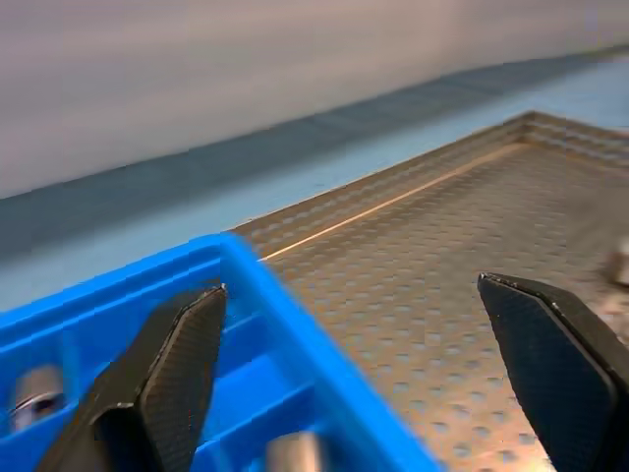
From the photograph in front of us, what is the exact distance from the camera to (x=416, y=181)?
0.417m

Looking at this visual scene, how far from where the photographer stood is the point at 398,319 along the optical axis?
0.280 metres

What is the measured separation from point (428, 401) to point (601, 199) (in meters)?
0.310

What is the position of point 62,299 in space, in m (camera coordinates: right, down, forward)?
(-0.153, 0.037, 0.232)

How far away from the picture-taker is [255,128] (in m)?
0.579

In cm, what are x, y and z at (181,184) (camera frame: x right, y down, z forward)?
(-16.5, -6.6, 47.7)

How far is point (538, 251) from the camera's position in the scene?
1.084ft

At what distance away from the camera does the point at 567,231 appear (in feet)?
1.149

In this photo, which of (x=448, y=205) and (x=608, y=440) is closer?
(x=608, y=440)

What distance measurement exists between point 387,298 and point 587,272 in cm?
16.1

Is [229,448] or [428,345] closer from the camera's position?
[229,448]

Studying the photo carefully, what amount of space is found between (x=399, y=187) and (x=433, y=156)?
52mm

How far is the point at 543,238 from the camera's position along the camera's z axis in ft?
1.132

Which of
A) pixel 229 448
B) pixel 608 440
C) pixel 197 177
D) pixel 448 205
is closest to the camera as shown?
pixel 608 440

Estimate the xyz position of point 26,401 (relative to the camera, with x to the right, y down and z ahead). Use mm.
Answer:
(-156, 89, 207)

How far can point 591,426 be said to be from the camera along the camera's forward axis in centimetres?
6.3

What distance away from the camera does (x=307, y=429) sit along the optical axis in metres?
0.201

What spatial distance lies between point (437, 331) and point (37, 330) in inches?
10.00

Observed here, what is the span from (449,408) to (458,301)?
9.1cm

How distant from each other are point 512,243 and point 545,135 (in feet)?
0.758

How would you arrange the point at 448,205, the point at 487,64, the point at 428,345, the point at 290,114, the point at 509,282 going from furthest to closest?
1. the point at 487,64
2. the point at 290,114
3. the point at 448,205
4. the point at 428,345
5. the point at 509,282

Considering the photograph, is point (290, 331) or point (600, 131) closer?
point (290, 331)

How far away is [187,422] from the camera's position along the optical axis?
0.073 metres
